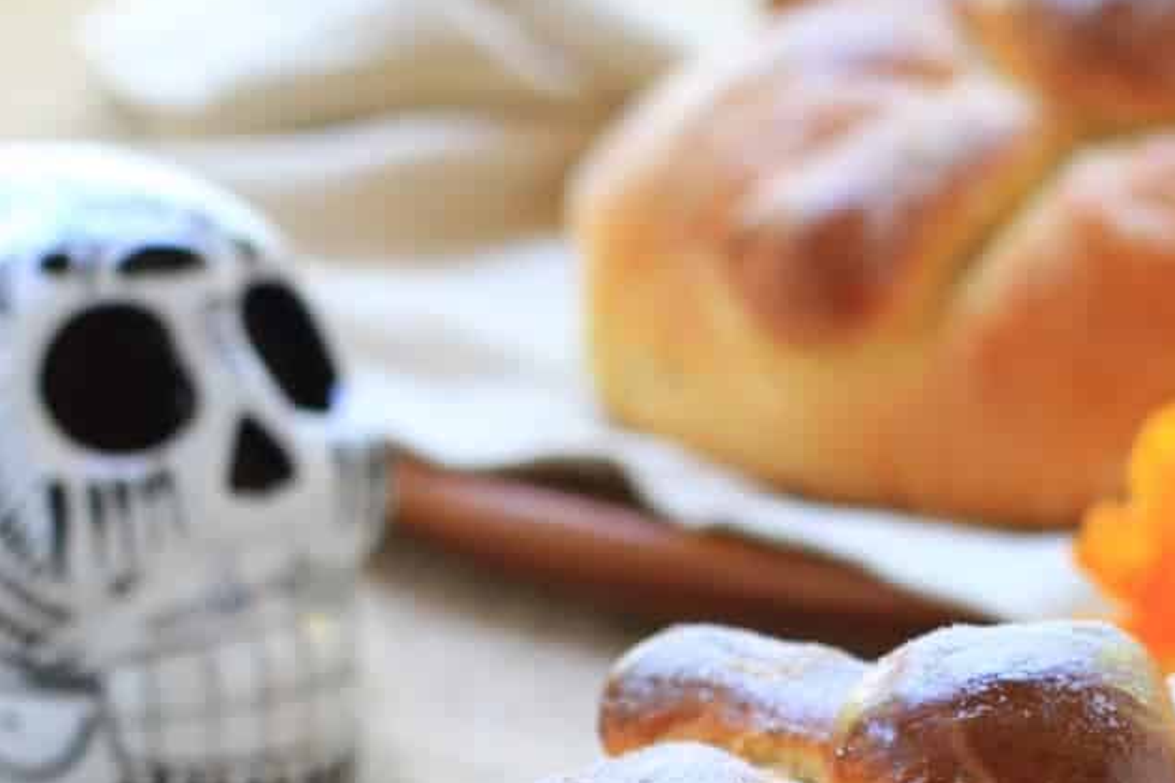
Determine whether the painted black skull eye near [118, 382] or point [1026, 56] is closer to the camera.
The painted black skull eye near [118, 382]
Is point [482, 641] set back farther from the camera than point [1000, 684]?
Yep
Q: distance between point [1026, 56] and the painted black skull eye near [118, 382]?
216 mm
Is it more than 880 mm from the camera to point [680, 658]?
Nope
